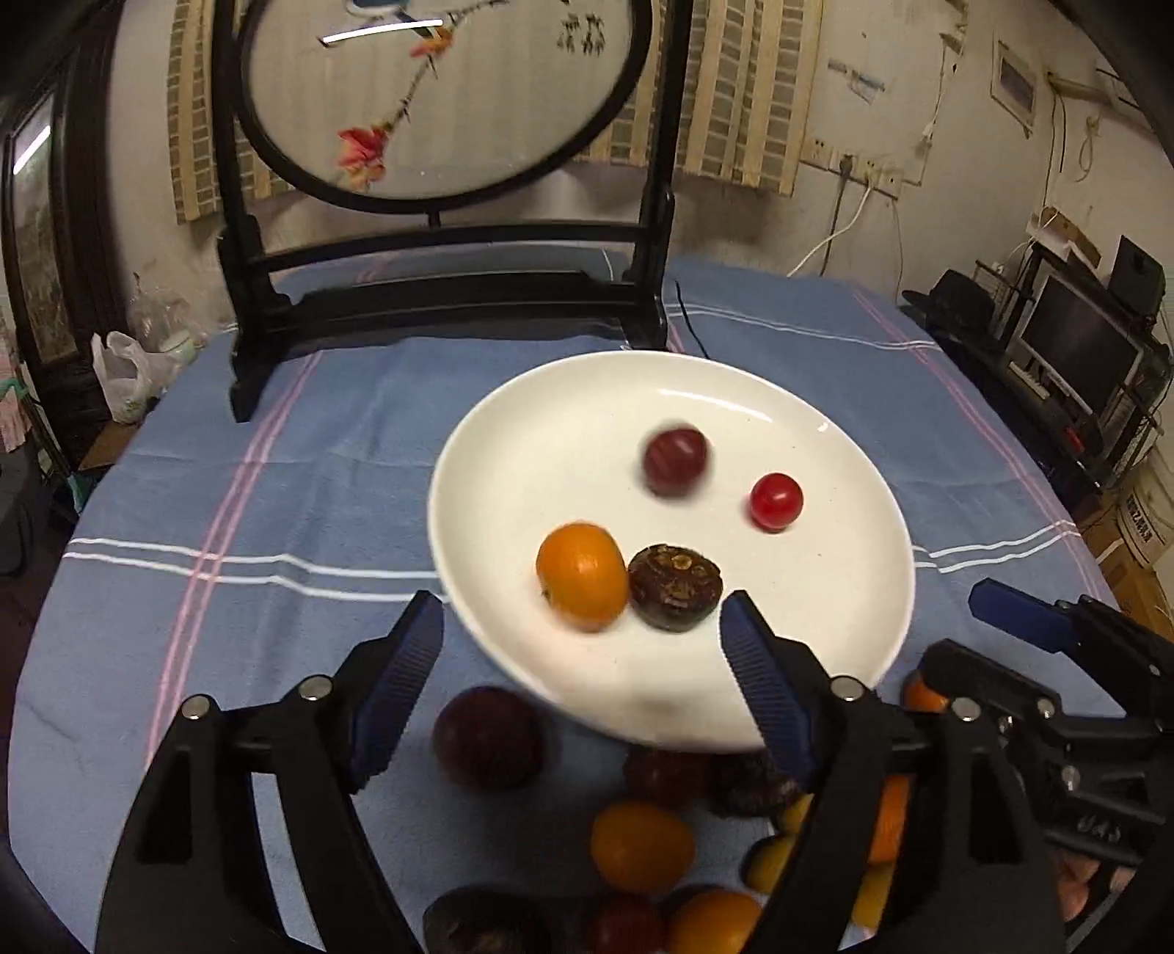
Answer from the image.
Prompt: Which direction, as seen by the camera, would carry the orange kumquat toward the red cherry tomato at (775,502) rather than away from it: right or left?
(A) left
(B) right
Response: (B)

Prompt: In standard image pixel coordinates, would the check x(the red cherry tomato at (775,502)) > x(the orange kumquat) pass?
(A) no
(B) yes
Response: (B)

